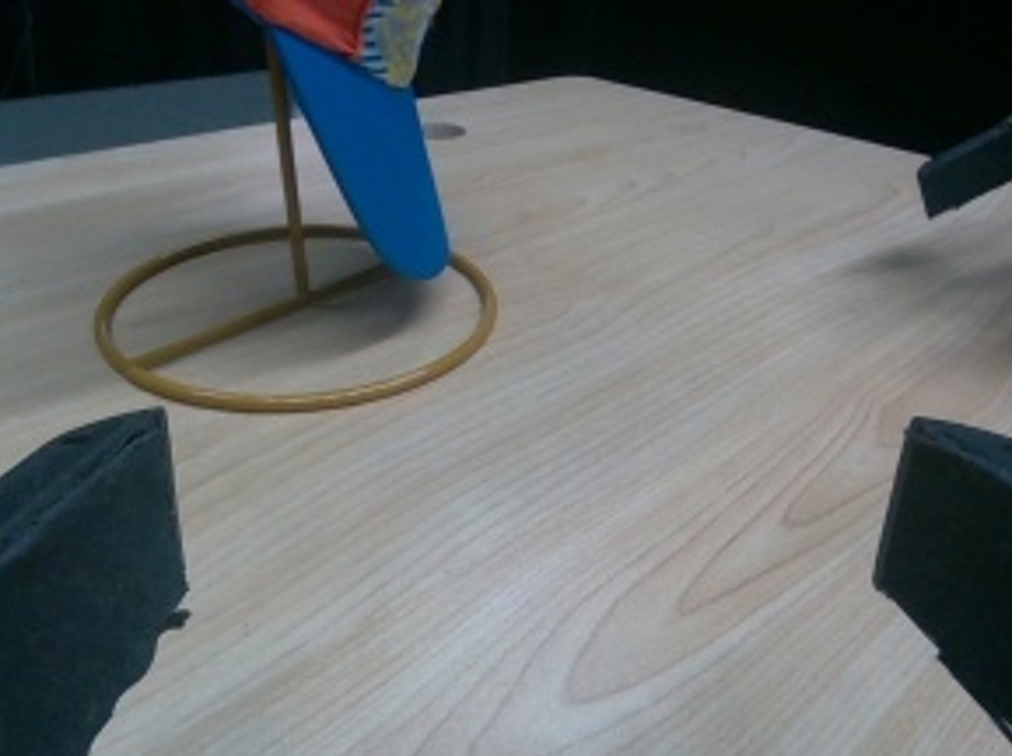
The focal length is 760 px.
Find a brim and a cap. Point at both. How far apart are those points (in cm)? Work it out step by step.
Brim: pixel (358, 110), depth ≈ 24.1 cm
Cap: pixel (348, 43), depth ≈ 23.1 cm
Offset across the image ≈ 1.7 cm
Depth offset = 24.1 - 23.1 = 1.0 cm
Total distance = √(offset across the image² + depth offset²) = √(1.7² + 1.0²) = 2.0 cm
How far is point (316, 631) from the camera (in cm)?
17.8
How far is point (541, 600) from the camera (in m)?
0.188
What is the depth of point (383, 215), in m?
0.252
